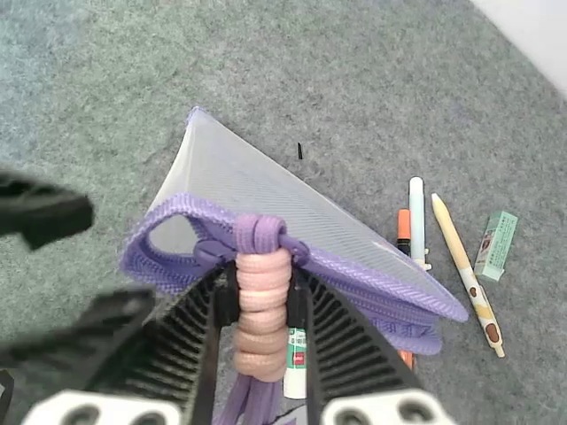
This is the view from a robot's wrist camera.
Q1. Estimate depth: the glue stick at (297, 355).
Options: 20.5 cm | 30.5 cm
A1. 30.5 cm

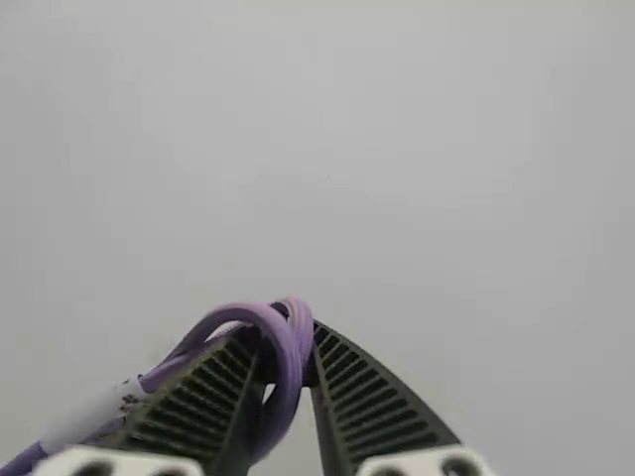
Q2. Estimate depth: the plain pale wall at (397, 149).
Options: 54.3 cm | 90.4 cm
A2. 54.3 cm

